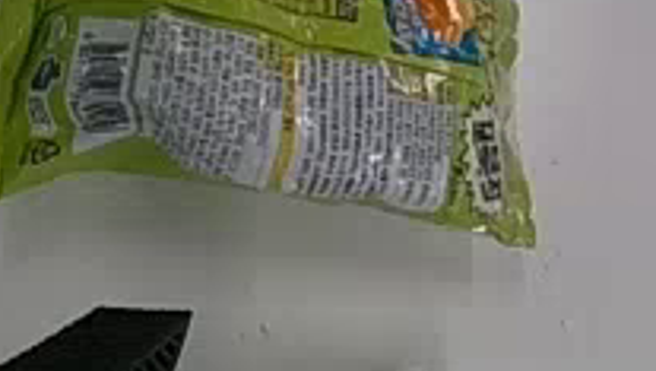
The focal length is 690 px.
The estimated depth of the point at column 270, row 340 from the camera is 295 mm.
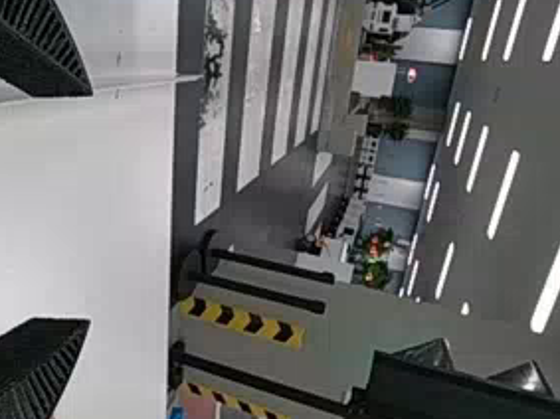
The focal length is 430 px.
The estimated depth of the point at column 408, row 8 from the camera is 8760 mm.
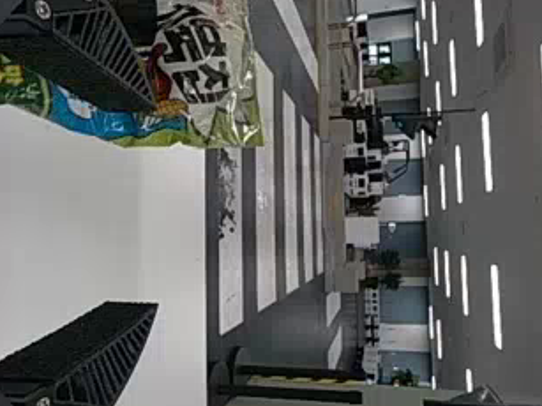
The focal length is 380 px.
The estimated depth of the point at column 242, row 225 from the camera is 2906 mm.
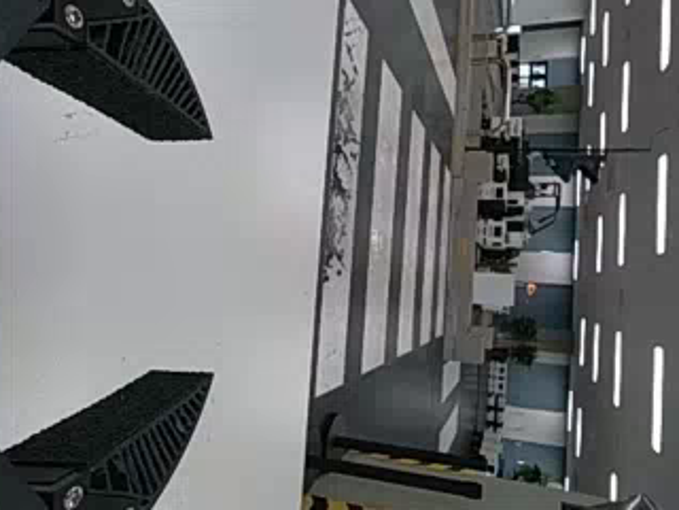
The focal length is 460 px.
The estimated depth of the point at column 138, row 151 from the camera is 355 mm.
